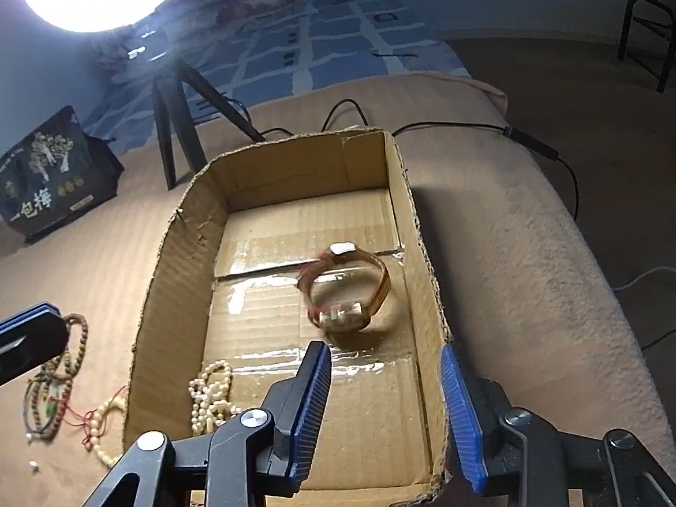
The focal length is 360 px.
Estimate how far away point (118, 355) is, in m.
0.238
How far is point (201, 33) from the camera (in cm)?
78.0
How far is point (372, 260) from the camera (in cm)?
24.3
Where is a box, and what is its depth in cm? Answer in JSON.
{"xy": [260, 212], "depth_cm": 30.7}
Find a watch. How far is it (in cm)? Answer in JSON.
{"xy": [340, 317], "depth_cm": 21.9}
